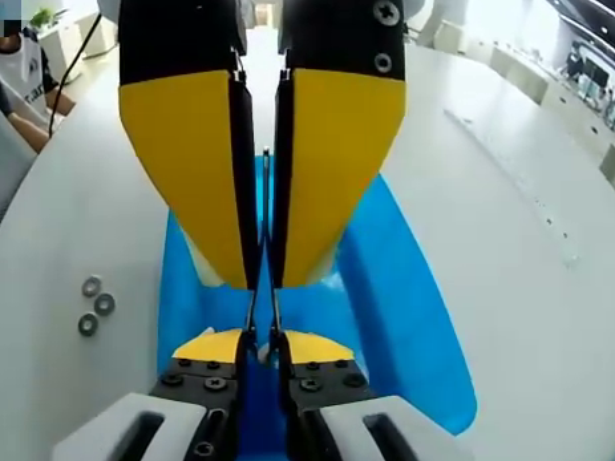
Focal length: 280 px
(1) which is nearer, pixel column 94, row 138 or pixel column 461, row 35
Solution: pixel column 94, row 138
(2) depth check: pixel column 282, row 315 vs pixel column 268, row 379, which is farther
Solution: pixel column 282, row 315
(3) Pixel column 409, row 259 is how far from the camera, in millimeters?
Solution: 137 millimeters
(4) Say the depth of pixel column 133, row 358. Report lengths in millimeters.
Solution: 124 millimeters
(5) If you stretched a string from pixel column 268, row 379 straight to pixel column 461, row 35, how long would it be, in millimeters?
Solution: 3405 millimeters
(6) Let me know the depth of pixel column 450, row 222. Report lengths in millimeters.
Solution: 223 millimeters
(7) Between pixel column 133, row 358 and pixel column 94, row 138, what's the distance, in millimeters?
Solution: 253 millimeters
